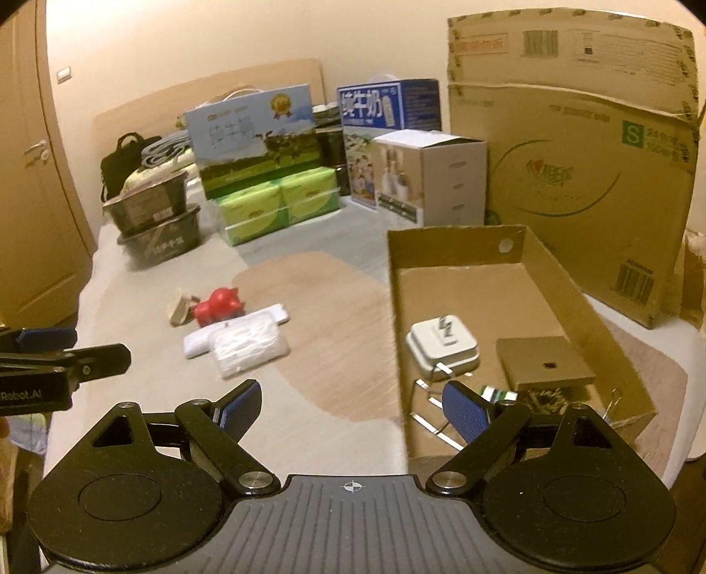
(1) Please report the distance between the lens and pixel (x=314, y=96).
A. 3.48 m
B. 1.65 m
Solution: B. 1.65 m
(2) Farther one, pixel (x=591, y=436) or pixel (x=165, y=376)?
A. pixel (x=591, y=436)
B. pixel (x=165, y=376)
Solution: B. pixel (x=165, y=376)
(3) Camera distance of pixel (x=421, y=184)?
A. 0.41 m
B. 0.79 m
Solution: A. 0.41 m
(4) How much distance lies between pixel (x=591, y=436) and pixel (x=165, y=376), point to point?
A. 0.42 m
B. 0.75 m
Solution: A. 0.42 m
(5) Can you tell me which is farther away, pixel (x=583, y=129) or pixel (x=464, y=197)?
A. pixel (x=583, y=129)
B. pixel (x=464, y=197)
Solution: B. pixel (x=464, y=197)
